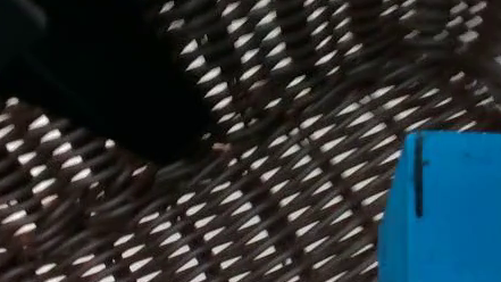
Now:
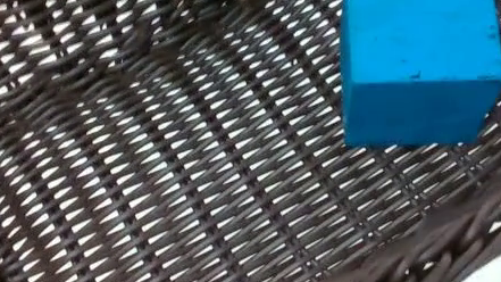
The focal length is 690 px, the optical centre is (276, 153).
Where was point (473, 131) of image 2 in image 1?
out of view
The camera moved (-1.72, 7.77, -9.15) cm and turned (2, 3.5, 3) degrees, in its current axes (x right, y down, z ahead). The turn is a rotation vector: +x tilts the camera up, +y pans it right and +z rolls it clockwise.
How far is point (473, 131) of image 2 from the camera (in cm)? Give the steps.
Same point in image 1: out of view, so can't triangulate
Estimated depth ≈ 24.1 cm
